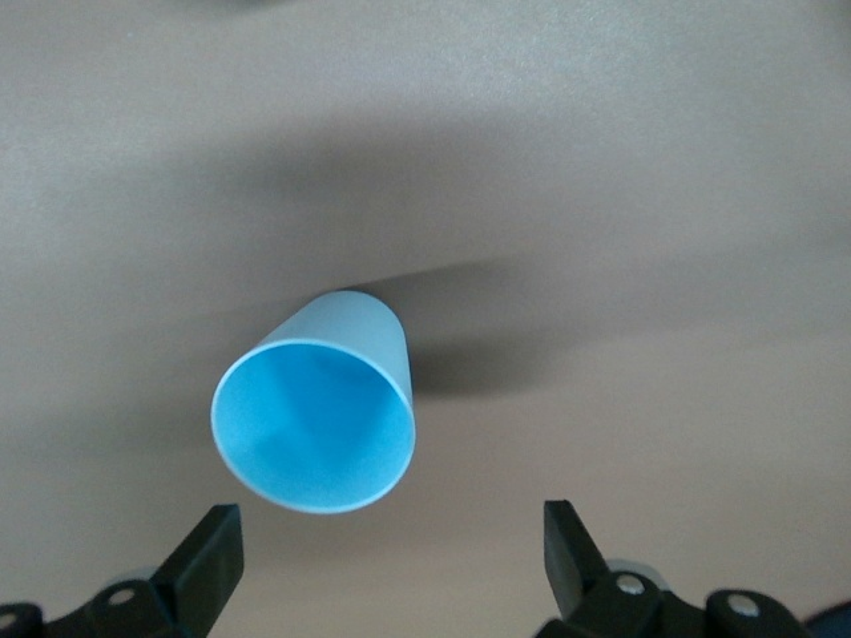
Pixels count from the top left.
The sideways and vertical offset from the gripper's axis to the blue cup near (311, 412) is 4.4 centimetres to the left and 0.6 centimetres up.
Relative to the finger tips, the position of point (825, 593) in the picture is lower.
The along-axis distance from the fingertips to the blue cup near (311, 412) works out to 8.5 centimetres.
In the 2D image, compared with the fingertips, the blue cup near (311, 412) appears higher.
